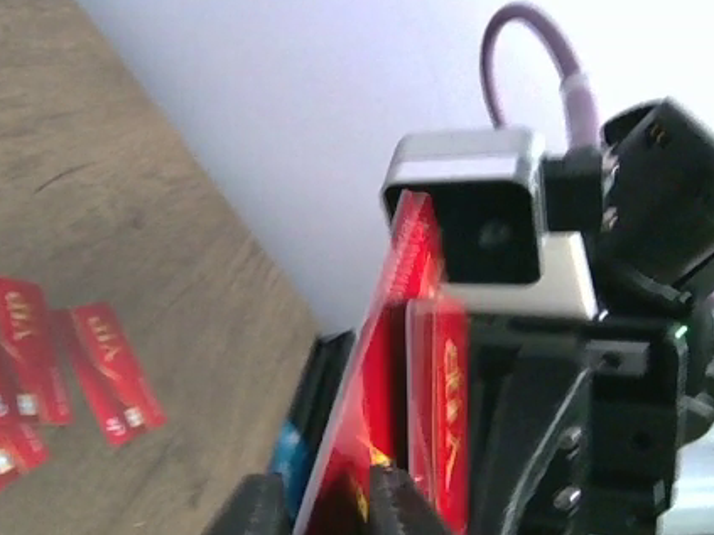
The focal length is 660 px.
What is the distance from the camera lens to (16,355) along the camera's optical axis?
334 mm

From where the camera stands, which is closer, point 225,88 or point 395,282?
point 395,282

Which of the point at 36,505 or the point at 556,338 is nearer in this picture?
the point at 556,338

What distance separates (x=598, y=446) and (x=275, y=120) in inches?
20.81

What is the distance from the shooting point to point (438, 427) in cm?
13.3

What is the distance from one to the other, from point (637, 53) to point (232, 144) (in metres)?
0.400

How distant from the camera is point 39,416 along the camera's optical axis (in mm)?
327

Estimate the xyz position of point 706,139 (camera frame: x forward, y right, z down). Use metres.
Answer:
(0.246, 0.127, -0.047)

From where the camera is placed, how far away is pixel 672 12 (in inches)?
23.77

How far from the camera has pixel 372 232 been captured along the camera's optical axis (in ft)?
2.318

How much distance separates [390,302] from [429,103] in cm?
57.2

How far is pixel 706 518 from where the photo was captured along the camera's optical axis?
0.427 m

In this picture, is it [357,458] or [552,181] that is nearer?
[357,458]

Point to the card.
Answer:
(350, 485)

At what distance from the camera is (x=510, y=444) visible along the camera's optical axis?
17.6 cm

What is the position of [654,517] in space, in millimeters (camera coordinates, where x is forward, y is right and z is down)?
(207, 92, 77)

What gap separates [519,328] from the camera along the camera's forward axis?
0.703 ft

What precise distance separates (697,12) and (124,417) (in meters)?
0.585
